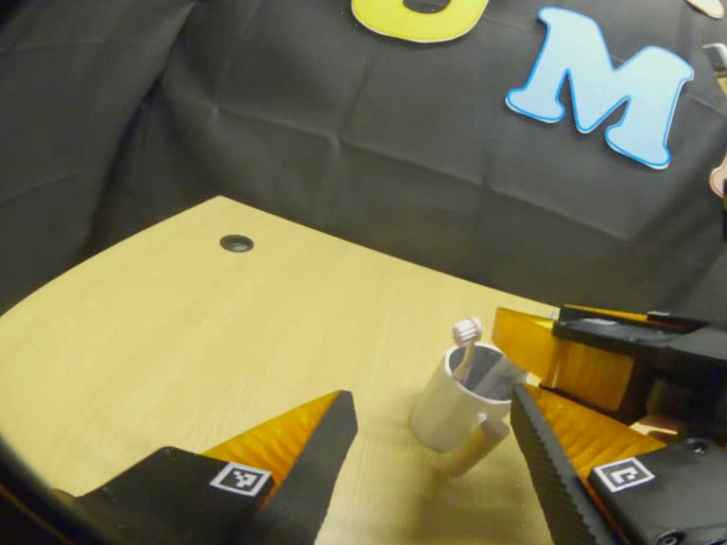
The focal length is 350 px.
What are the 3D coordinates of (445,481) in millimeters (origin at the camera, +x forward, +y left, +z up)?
(254, -63, -224)

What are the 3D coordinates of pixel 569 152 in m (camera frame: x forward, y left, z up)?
(0.533, -0.395, 0.264)

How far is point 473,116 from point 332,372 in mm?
552

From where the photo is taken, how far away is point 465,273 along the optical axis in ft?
2.330

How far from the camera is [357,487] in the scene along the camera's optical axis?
0.772ft

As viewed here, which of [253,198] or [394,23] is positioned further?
[253,198]

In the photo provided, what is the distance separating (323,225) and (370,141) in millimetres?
230

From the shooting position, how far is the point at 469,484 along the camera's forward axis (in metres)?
0.253

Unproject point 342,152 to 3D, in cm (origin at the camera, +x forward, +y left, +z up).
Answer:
(64.8, 5.0, 27.3)

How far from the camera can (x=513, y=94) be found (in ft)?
1.686

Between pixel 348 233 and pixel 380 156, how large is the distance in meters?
0.201

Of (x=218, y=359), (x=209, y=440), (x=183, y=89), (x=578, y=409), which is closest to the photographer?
(x=578, y=409)

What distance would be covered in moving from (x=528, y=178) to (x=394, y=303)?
38.3cm

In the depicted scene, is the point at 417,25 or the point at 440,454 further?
the point at 417,25

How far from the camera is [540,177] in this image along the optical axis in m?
0.576

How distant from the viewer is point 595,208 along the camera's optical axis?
573 millimetres

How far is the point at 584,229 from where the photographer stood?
0.601 metres

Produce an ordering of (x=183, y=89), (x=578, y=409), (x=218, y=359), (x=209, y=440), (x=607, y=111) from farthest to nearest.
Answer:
(x=183, y=89) → (x=607, y=111) → (x=218, y=359) → (x=209, y=440) → (x=578, y=409)

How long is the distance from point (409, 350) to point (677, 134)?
2.534 feet

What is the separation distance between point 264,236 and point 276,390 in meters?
0.375

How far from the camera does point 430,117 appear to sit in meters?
0.573

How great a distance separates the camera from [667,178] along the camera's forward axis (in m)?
0.491

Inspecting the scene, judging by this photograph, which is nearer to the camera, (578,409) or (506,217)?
(578,409)
